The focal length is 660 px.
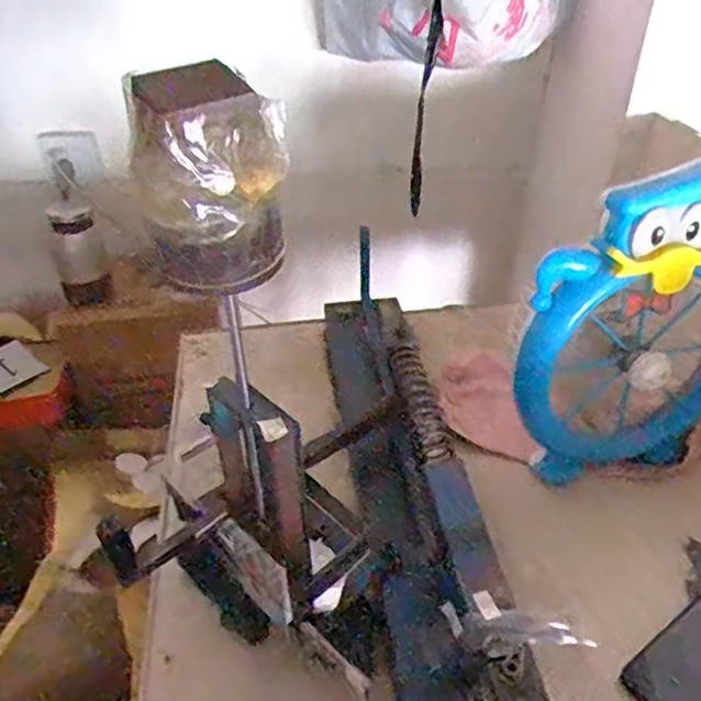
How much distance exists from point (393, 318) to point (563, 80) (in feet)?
2.017

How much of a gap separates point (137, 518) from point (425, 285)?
700 mm

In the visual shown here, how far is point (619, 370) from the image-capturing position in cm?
63.2

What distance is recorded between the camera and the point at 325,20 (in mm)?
935

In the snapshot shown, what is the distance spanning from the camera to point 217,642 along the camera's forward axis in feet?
1.784

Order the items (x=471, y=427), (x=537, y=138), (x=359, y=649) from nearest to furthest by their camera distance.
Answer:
1. (x=359, y=649)
2. (x=471, y=427)
3. (x=537, y=138)

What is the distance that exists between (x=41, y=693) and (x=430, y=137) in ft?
2.828

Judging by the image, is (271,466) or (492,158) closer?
(271,466)

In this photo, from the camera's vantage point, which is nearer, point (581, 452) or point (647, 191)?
point (647, 191)

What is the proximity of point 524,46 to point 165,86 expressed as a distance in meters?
0.800

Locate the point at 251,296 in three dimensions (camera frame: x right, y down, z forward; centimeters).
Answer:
(-17.2, -9.4, 114.2)

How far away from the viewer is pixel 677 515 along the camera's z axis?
645 mm

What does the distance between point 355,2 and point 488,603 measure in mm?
818

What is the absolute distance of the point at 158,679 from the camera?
1.739 feet

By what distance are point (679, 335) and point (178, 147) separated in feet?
2.040

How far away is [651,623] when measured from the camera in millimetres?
551

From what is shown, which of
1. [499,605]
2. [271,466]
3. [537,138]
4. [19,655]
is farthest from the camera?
[537,138]

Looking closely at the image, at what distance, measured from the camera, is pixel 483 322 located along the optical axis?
0.883 meters

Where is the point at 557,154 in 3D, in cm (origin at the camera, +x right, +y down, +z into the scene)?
(34.8, -33.0, 111.1)

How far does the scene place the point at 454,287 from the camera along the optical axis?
4.186ft

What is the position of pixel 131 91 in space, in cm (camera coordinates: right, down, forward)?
(-8.7, -10.3, 26.3)

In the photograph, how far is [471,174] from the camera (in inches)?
44.06

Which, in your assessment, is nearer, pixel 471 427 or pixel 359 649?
pixel 359 649
